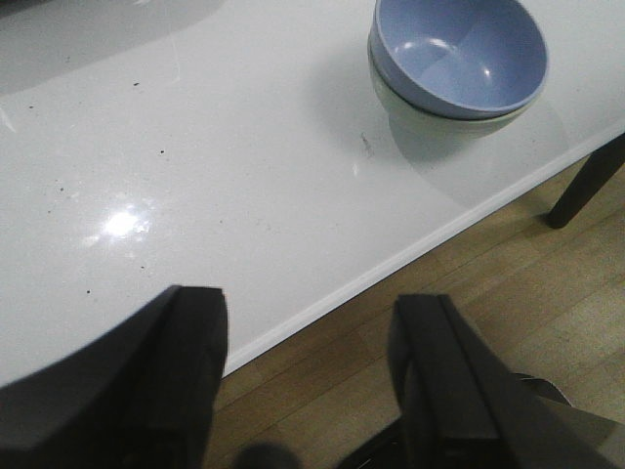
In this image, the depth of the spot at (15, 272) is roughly 0.336 m.
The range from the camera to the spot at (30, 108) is 0.401 m.
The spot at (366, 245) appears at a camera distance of 0.349 m.
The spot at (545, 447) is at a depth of 0.069 m.
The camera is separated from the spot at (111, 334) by 0.089 m.
